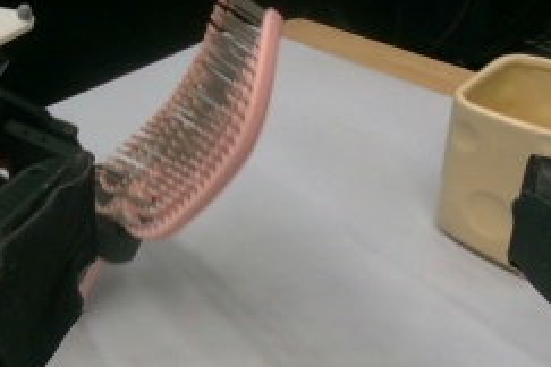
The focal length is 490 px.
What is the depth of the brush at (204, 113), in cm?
21.3
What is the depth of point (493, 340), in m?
0.277
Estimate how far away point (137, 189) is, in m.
0.221
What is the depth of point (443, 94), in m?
0.535
